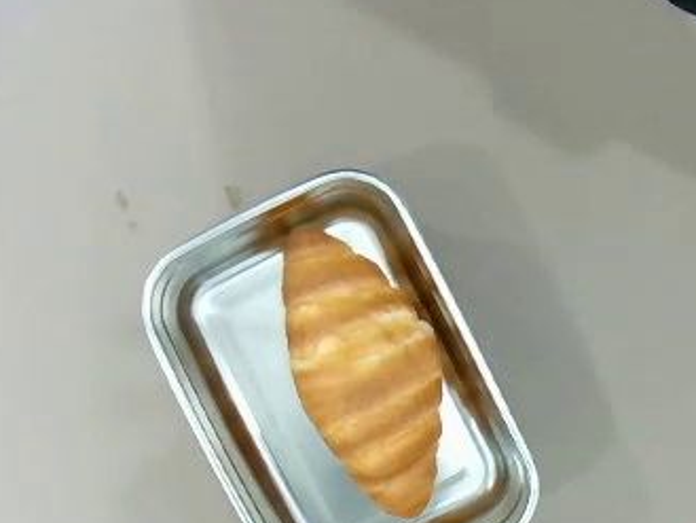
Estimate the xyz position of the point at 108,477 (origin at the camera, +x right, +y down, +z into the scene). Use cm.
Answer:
(-12.7, 10.9, 37.8)

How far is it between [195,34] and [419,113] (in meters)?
0.13

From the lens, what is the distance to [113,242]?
15.30 inches

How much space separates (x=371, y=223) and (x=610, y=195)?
4.98 inches

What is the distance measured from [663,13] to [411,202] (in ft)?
0.60

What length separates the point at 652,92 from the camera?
0.39 meters

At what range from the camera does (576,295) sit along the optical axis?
0.38m

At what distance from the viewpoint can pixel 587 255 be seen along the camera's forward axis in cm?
38.4

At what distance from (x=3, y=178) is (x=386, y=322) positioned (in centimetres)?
22.5

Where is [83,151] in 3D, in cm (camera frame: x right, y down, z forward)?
(-14.2, -6.1, 39.3)

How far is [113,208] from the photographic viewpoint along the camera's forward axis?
39.0 cm

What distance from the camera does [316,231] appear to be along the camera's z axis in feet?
1.23

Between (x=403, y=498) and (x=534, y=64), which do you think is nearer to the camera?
(x=403, y=498)

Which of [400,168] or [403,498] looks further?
[400,168]

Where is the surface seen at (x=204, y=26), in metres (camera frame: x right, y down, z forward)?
(-0.079, -0.126, 0.398)

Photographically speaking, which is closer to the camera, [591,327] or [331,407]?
[331,407]

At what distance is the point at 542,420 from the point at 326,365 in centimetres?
12.0

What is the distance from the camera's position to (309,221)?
1.251ft

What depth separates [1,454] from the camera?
14.97 inches

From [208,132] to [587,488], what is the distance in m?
0.27

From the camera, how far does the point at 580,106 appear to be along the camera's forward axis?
0.39 m
